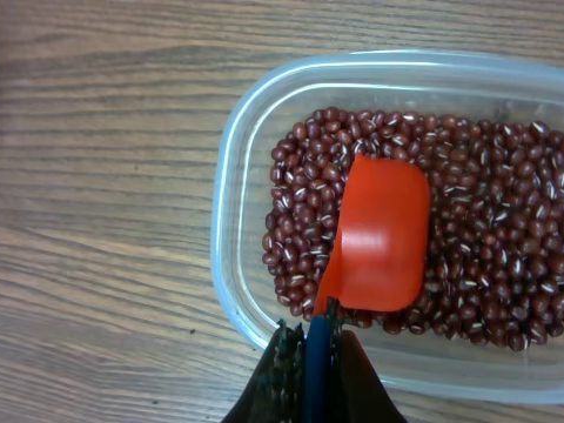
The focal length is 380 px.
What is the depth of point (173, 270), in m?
0.223
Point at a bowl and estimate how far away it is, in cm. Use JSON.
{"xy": [472, 86], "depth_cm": 13.3}
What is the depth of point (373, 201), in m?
0.138
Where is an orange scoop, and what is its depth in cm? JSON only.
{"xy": [375, 266], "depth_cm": 13.5}
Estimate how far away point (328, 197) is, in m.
0.160
